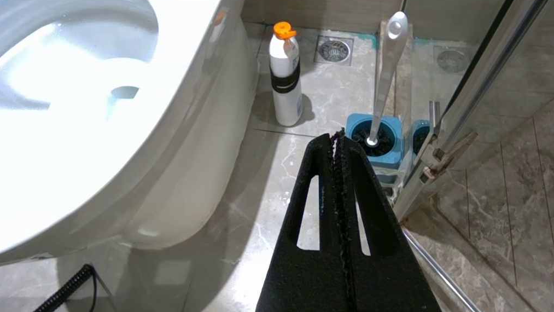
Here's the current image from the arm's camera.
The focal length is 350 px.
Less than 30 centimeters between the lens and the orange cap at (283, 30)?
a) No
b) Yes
a
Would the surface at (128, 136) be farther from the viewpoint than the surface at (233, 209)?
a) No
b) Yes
a
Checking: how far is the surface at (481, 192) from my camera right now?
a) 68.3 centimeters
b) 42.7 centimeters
a
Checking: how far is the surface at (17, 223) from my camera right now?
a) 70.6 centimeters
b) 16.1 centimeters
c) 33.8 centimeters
c
